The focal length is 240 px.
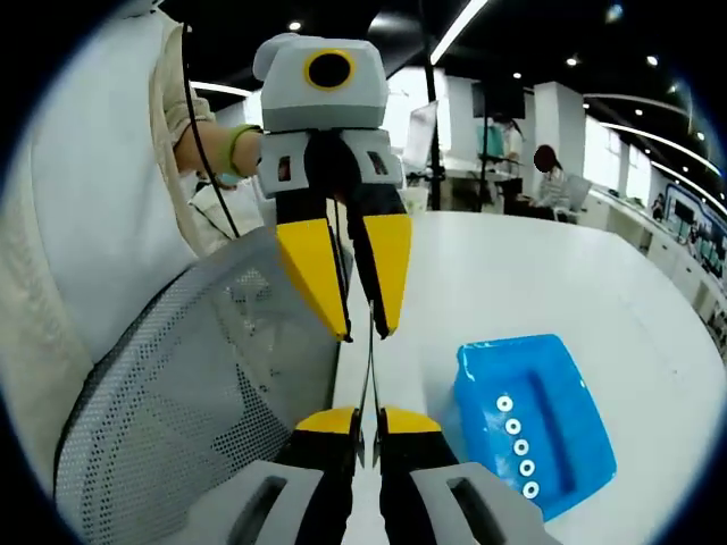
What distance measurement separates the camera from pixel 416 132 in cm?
72.0

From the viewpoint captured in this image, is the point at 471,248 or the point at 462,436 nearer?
the point at 462,436

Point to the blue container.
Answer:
(569, 387)

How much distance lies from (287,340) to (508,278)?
366mm

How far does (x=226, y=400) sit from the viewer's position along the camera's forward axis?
0.168 meters

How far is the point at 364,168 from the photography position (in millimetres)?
107

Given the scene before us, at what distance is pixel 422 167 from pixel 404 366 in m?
0.642

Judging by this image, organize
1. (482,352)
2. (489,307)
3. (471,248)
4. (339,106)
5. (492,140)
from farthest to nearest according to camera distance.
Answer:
1. (492,140)
2. (471,248)
3. (489,307)
4. (482,352)
5. (339,106)

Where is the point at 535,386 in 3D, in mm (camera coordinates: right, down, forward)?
(181, 102, 195)

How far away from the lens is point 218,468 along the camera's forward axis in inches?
5.18

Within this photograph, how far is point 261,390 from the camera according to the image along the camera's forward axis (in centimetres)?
19.9

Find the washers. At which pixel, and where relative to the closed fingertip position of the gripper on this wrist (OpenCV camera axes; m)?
(518, 445), offset (0.133, 0.077, 0.025)

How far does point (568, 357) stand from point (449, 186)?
2749mm

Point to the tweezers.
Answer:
[370, 340]

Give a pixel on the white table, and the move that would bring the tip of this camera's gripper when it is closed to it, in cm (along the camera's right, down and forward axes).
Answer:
(511, 273), offset (26.4, -9.5, 26.0)

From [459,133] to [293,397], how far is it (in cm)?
444.6

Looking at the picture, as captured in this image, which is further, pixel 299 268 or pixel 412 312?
pixel 412 312

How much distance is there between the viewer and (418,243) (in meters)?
0.498

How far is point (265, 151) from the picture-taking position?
0.108 metres

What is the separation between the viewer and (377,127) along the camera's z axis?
128 millimetres

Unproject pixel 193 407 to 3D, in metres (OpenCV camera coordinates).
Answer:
(-0.139, 0.093, 0.140)
